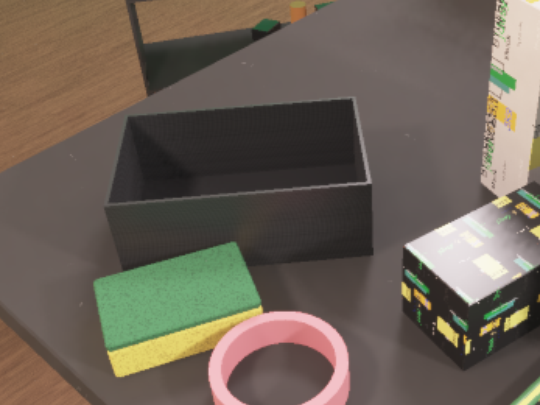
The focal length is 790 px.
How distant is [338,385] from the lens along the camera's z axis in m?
0.50

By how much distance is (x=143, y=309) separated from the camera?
1.839ft

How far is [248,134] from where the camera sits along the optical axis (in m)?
0.70

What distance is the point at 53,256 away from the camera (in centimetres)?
66.6

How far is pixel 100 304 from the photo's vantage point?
22.39 inches

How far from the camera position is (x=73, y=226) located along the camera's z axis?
69.4 cm

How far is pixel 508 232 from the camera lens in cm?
53.4

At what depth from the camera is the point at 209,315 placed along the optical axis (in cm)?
54.9
